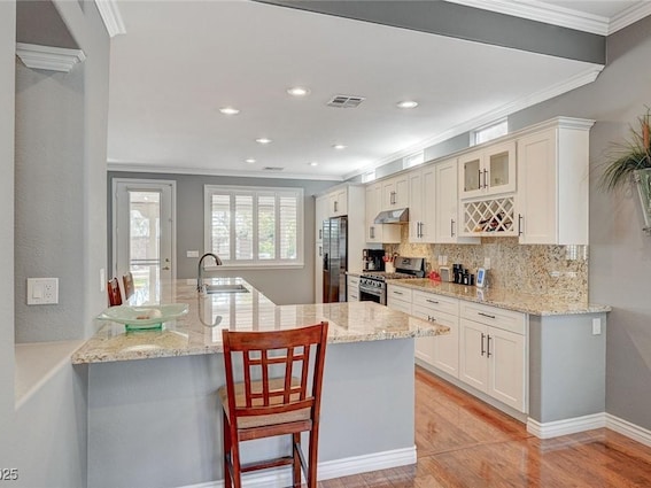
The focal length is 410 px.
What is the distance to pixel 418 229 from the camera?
4.99 metres

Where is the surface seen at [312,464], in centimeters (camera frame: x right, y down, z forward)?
(-6, 103, 193)

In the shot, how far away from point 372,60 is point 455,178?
1763 mm

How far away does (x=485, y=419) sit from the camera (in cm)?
320

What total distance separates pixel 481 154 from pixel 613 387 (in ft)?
7.02

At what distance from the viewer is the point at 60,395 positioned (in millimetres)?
1590

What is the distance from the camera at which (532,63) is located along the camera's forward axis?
302 centimetres

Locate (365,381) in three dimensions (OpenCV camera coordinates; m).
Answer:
(0.24, 0.81, 2.44)

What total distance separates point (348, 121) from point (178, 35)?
2.20m

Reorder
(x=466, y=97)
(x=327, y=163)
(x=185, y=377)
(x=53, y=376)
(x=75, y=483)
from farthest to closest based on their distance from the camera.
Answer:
(x=327, y=163) → (x=466, y=97) → (x=185, y=377) → (x=75, y=483) → (x=53, y=376)

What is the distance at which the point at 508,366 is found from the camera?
3188mm

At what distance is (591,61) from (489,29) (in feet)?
3.05

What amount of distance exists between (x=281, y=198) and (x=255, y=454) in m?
5.90

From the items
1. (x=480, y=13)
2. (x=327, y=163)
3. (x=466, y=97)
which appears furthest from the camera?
(x=327, y=163)

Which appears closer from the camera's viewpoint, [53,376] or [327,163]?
[53,376]

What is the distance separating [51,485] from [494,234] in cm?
352

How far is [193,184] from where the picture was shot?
23.9 ft

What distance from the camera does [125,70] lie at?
121 inches

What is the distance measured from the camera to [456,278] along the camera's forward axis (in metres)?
4.67

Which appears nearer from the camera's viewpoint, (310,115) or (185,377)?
(185,377)

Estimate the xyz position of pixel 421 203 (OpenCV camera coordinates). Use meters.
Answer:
(1.14, -0.47, 4.90)

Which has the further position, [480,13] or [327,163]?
[327,163]

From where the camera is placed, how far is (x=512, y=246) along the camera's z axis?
156 inches
